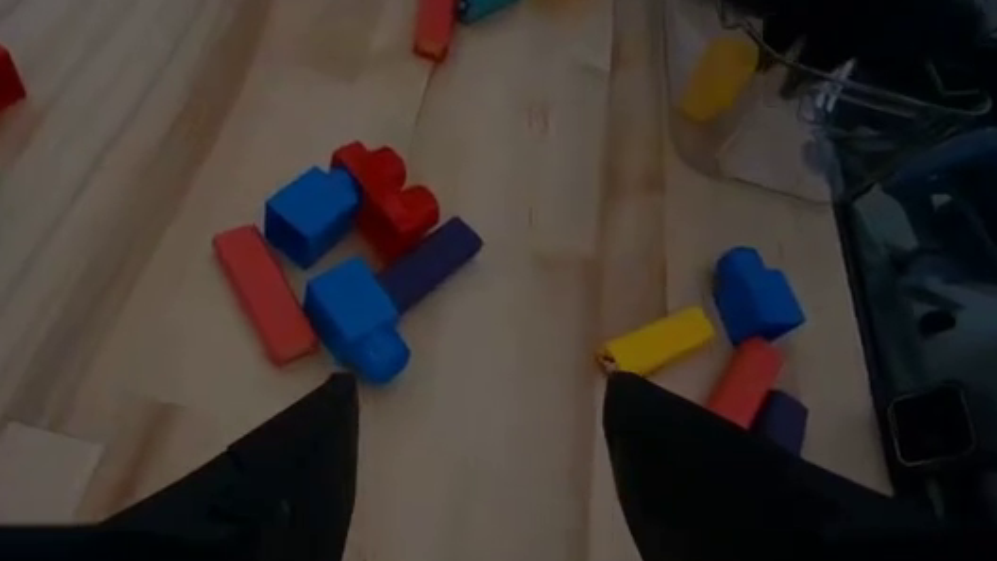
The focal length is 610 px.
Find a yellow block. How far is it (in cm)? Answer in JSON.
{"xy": [654, 344], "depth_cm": 35.6}
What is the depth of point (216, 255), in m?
0.327
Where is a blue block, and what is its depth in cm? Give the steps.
Position in the image: (314, 203)
Edges: (276, 248), (348, 176)
Apparent size = √((348 - 276)² + (248 - 176)²) = 102 px
Actual size ≈ 5.5 cm
Distance = focal length × actual size / apparent size = 610 × 5.5 / 102 = 32.9 cm
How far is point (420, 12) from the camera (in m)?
0.449
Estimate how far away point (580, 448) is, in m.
0.328
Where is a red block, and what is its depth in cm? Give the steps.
Position in the image: (252, 269)
Edges: (242, 305), (286, 282)
Apparent size = √((286 - 242)² + (305 - 282)²) = 50 px
Actual size ≈ 2.4 cm
Distance = focal length × actual size / apparent size = 610 × 2.4 / 50 = 29.3 cm
